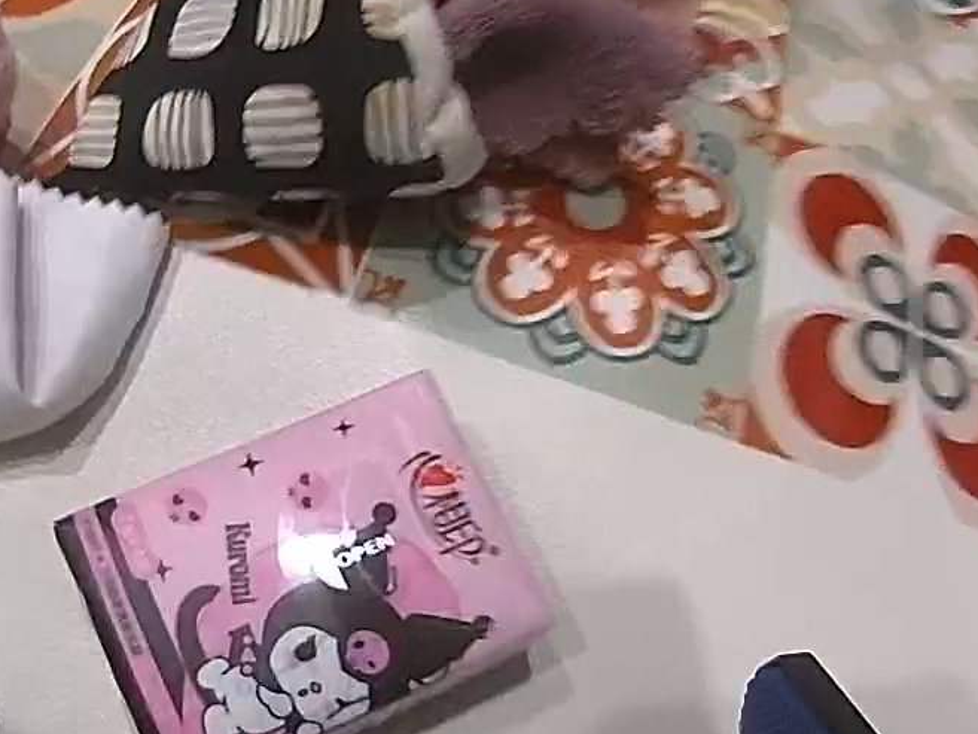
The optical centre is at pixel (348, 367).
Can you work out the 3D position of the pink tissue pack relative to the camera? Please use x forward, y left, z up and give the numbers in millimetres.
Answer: (142, 15, -32)
